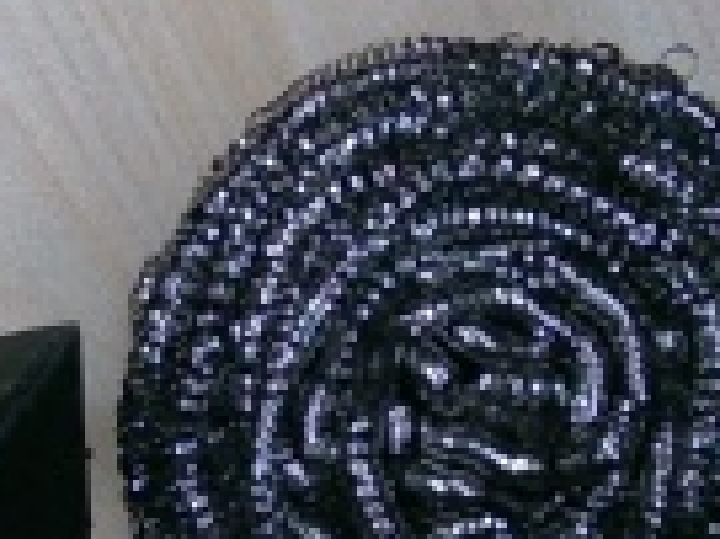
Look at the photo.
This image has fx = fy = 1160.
Pixel (x=578, y=189) is how far from the camera? Use a full sentence.
From where the picture was taken, pixel (x=578, y=189) is about 3.5 inches away.
How much farther than pixel (x=504, y=253) is pixel (x=77, y=157) from the camera? Use a full sentence.
The front-to-back separation from pixel (x=504, y=253) back to pixel (x=77, y=157) is 1.2 inches.
what's the real distance pixel (x=114, y=237) to pixel (x=466, y=8)
Use a full sentence.
The Euclidean distance from pixel (x=114, y=237) to pixel (x=466, y=8) measures 1.7 inches.
Is pixel (x=114, y=237) nearer the camera than pixel (x=317, y=349), or is it the reverse? Use a full sentence.
Pixel (x=114, y=237) and pixel (x=317, y=349) differ in depth, and the closer of them is pixel (x=317, y=349).
Kindly provide the distance between pixel (x=504, y=253) and pixel (x=77, y=157). Use a full sentence.
The distance of pixel (x=504, y=253) from pixel (x=77, y=157) is about 2.0 inches.
Depth comparison between pixel (x=370, y=258) and pixel (x=466, y=8): which is farther? Use a full sentence.
From the camera's viewpoint, the farther of pixel (x=370, y=258) and pixel (x=466, y=8) is pixel (x=466, y=8).
So how far is pixel (x=317, y=349) from pixel (x=578, y=189)? Tell me briefly.
Straight-line distance, pixel (x=317, y=349) to pixel (x=578, y=189): 0.9 inches.
